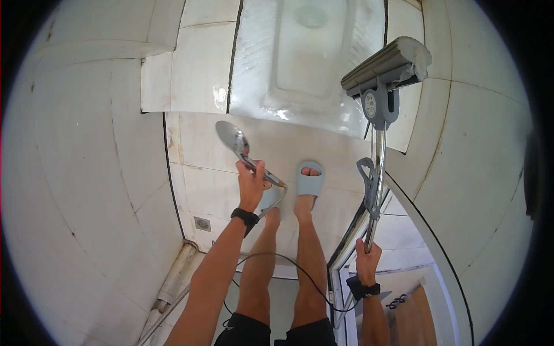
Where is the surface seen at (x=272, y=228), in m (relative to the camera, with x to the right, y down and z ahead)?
(0.018, 0.213, 0.699)

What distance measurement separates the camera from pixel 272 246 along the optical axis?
65.9 centimetres

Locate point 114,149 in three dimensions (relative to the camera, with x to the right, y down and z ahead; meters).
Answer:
(-0.498, -0.085, 0.408)

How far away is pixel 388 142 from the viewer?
486 millimetres

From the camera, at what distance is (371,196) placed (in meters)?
0.315

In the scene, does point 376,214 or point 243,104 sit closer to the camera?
point 376,214

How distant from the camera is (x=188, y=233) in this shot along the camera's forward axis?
0.983 meters

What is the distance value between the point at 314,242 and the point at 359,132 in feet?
1.304

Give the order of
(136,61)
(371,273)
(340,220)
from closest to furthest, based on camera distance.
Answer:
(371,273), (136,61), (340,220)

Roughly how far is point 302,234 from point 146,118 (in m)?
0.727

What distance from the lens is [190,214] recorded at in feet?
3.005

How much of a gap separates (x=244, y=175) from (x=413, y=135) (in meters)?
0.558

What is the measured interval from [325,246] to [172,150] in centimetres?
95.0

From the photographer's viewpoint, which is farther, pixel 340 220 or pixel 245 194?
pixel 340 220

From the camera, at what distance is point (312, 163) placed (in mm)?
677

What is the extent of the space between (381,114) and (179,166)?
2.638ft

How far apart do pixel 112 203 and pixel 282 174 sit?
673 millimetres

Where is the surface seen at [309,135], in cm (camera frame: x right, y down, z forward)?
(15.2, -14.8, 63.5)

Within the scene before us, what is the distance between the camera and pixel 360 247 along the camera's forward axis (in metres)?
0.372

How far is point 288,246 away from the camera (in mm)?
914

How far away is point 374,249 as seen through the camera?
35.2 centimetres

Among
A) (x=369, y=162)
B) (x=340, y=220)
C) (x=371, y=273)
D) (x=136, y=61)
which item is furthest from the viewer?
(x=340, y=220)

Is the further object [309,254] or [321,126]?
[309,254]
